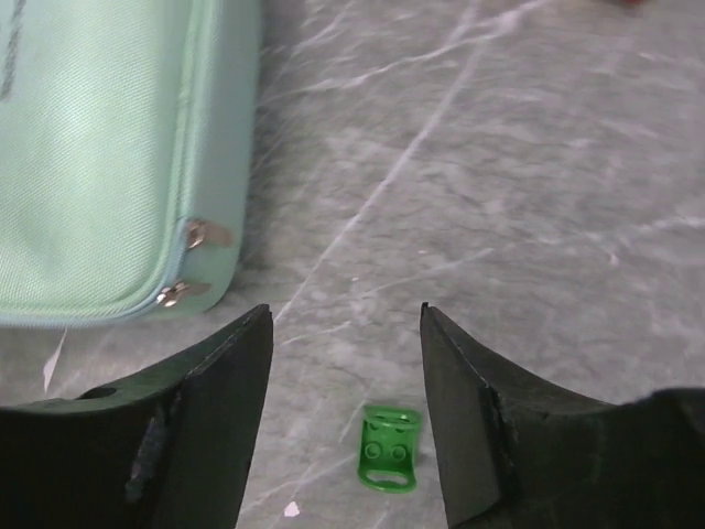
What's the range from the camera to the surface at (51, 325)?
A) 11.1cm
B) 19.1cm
B) 19.1cm
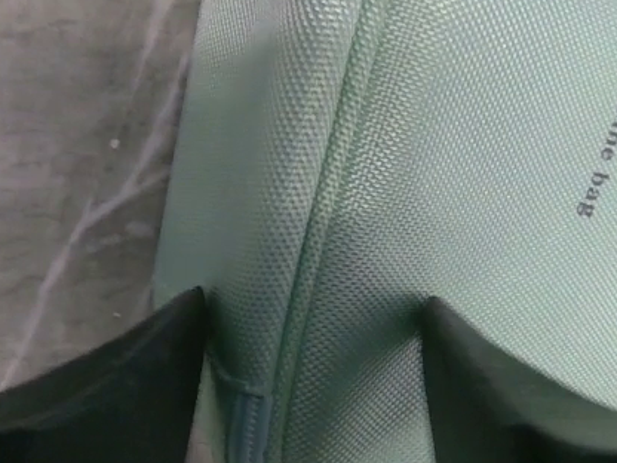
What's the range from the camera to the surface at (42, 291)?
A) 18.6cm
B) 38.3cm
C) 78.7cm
A) 18.6cm
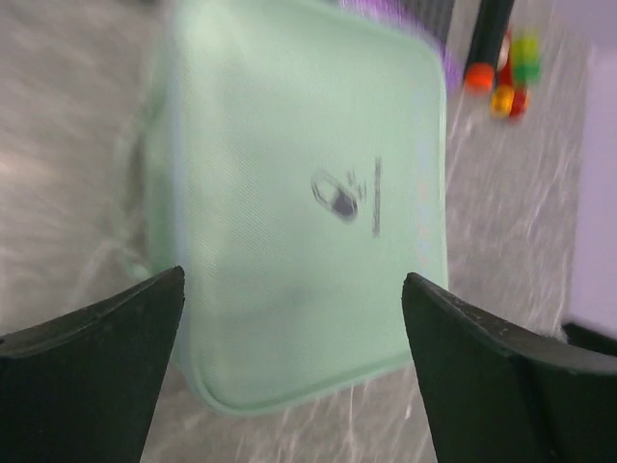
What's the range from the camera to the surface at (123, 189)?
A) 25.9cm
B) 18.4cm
A) 25.9cm
